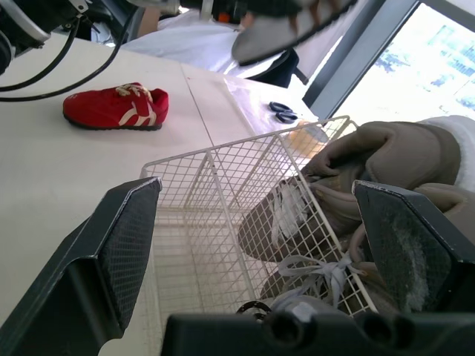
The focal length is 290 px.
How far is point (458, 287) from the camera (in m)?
0.060
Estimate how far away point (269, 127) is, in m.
0.692
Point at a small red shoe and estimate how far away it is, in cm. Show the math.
Location: (126, 107)
Edges: (63, 105), (168, 106)
Apparent size = √((168 - 63)² + (106 - 105)²) = 105 px
Real size ≈ 15.9 cm
Distance from the camera = focal length × real size / apparent size = 290 × 15.9 / 105 = 43.9 cm
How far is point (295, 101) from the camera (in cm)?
86.2
